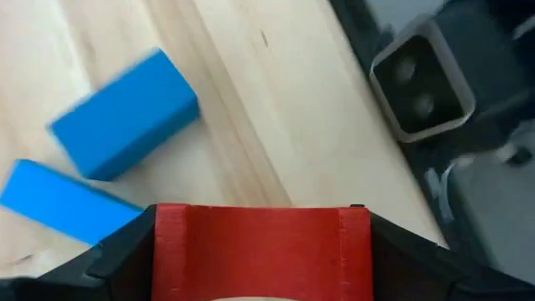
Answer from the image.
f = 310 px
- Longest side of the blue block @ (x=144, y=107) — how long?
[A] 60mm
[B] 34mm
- [A] 60mm
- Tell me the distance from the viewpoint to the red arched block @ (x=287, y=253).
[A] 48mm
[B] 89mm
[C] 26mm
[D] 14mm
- [B] 89mm
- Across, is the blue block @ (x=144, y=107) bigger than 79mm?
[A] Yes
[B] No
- [B] No
